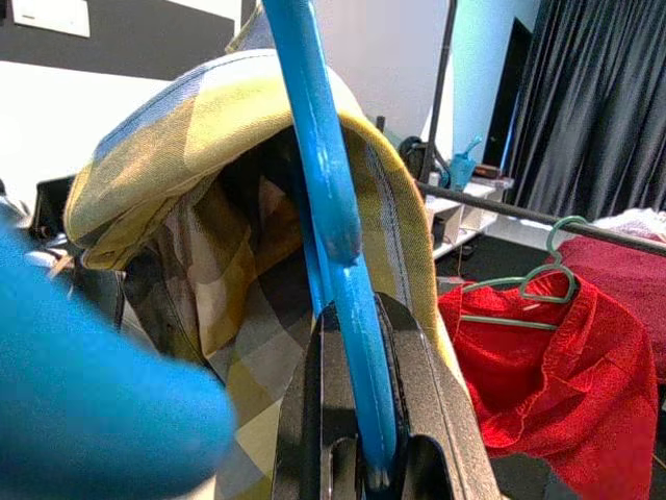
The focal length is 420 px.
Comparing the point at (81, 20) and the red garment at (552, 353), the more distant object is the point at (81, 20).
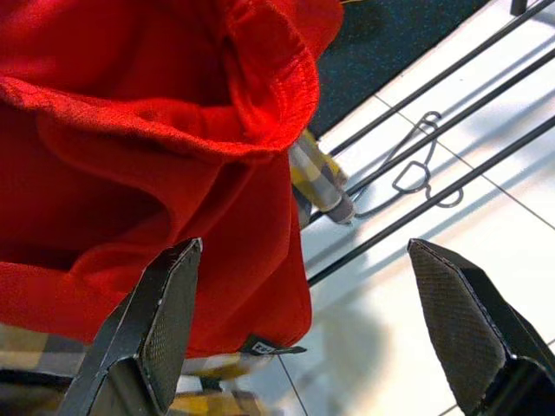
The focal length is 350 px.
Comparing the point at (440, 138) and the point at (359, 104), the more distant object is the point at (359, 104).
